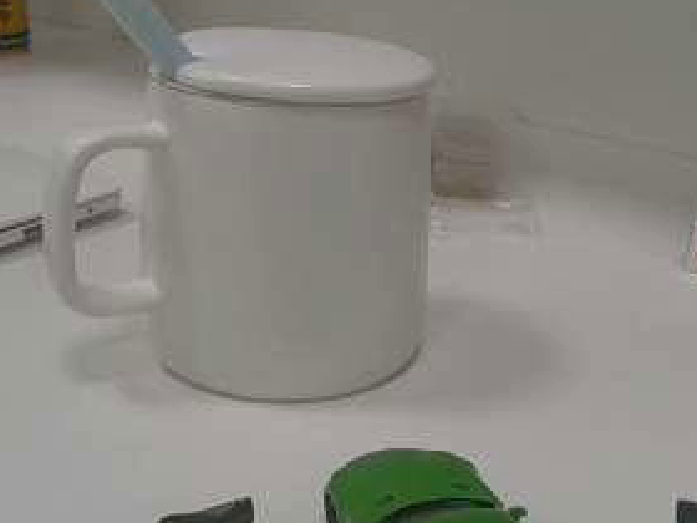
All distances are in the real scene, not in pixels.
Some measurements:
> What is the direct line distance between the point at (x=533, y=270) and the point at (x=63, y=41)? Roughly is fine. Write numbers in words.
fifty-two centimetres
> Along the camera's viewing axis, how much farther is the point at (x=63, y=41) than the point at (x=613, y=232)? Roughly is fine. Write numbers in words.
thirty-four centimetres
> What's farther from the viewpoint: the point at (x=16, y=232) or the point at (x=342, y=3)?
the point at (x=342, y=3)
